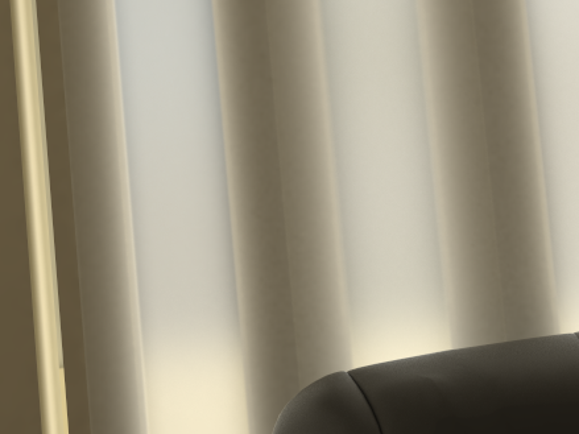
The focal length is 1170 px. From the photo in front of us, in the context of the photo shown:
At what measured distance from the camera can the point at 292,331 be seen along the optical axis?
311 cm

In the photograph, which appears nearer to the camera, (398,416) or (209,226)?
(398,416)

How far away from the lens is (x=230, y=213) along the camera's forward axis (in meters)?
3.11

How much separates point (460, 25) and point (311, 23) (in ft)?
1.30

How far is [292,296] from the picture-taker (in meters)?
3.10

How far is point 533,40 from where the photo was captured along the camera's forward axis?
3.05 metres

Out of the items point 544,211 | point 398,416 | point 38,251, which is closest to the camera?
point 398,416

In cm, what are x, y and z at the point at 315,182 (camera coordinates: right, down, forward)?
(7, -9, 309)

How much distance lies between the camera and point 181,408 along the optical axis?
313 centimetres

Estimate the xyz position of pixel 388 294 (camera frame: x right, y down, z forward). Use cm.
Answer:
(26, 20, 309)

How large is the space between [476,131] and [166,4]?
0.89 metres

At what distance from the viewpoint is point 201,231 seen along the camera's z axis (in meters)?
3.11

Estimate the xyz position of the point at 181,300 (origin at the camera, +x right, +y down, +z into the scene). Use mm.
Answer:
(-283, 215, 3121)

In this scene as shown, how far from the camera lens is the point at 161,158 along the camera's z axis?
311 cm

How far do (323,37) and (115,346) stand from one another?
98 cm

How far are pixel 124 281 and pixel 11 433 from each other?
0.50m

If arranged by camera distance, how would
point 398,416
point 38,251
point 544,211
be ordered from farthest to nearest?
point 38,251 → point 544,211 → point 398,416

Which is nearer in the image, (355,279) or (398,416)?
(398,416)

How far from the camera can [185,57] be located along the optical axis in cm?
310

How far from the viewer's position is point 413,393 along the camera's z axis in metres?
2.77

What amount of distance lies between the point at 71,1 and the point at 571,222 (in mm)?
1449

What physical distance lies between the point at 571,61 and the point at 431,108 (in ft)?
1.28

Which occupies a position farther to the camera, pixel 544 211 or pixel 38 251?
pixel 38 251
